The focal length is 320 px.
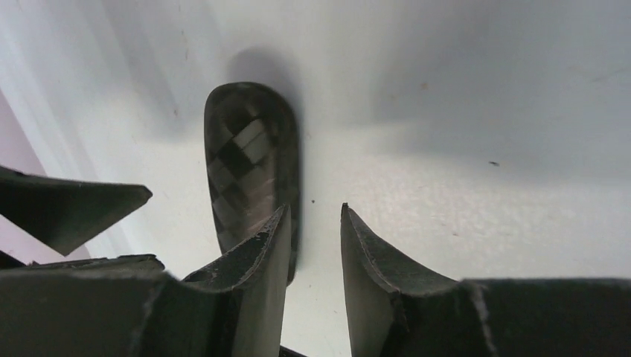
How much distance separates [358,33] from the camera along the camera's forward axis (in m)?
0.154

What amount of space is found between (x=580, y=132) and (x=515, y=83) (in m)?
0.029

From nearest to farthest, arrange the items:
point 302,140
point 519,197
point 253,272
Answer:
point 253,272 → point 519,197 → point 302,140

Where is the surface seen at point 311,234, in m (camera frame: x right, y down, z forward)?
(-0.005, 0.040, 0.231)

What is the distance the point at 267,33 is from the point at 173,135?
6.17 inches

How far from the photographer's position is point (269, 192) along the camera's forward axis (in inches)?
7.53

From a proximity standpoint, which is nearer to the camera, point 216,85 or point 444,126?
point 444,126

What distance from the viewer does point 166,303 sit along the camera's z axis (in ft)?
0.107

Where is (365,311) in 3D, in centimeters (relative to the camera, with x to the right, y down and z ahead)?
(1.1, 3.0, 7.3)

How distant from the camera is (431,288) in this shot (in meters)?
0.065

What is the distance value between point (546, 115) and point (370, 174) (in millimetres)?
86

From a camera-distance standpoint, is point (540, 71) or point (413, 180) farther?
point (413, 180)

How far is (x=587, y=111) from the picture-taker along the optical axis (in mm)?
114

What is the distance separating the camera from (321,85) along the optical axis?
17.7cm

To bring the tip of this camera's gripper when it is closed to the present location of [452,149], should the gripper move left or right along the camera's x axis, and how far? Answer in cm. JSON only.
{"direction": "right", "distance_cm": 6.4}

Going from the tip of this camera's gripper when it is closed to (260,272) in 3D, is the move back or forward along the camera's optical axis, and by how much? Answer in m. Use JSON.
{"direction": "back", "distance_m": 0.073}

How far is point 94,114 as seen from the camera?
384 millimetres

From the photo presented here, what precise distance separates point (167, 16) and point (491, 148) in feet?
0.768

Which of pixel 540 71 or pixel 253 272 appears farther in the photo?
pixel 540 71

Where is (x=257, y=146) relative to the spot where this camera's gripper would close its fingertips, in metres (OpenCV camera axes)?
(-0.032, -0.035, 0.031)

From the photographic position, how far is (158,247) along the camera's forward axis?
429 millimetres

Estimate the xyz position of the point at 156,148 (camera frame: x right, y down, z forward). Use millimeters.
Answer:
(-163, -31, 322)

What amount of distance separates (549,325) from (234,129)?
171 millimetres

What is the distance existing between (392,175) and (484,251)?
0.192 feet

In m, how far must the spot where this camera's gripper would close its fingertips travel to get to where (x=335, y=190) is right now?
0.054

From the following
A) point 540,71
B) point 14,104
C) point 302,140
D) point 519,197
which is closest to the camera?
point 540,71

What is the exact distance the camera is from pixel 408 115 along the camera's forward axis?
154mm
